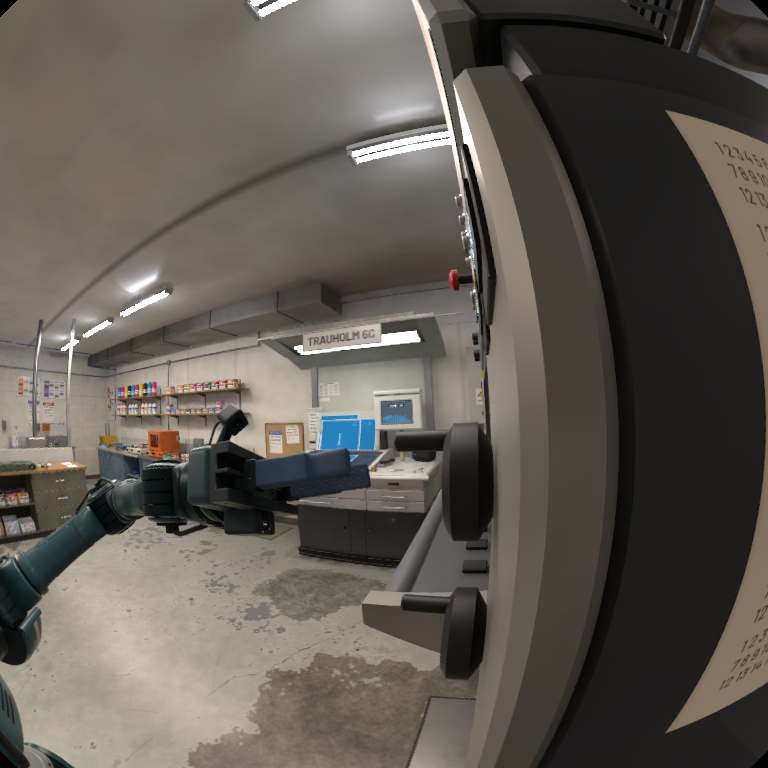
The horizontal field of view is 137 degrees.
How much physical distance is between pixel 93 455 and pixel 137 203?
23.627 feet

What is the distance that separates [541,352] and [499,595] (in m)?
0.114

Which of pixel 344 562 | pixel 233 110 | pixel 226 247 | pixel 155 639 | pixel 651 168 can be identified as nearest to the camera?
pixel 651 168

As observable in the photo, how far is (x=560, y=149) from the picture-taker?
67 mm

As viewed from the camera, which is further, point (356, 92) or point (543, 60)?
point (356, 92)

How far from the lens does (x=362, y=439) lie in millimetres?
3444

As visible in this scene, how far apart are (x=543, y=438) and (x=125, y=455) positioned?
6.619m

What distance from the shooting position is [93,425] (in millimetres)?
5454

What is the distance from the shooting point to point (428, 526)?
0.643 meters

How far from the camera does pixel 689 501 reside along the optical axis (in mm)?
50

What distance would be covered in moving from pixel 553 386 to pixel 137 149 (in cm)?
216.5

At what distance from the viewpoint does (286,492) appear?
276 millimetres

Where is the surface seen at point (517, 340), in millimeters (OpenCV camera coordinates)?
(31, -10, 68)

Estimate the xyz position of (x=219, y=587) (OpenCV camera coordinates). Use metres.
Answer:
(-1.431, 1.770, 2.134)

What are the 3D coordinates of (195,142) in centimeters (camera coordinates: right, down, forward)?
(-102.5, -131.3, 117.4)

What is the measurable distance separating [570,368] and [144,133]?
206.2cm

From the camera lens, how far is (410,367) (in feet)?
11.527

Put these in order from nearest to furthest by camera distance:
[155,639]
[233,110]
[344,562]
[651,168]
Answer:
[651,168]
[233,110]
[155,639]
[344,562]

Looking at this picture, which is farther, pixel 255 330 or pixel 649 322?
pixel 255 330

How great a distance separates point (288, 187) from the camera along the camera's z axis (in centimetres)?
175.5

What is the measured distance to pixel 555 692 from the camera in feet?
0.167

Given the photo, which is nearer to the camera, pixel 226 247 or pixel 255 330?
pixel 226 247

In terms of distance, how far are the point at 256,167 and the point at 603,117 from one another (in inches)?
81.22
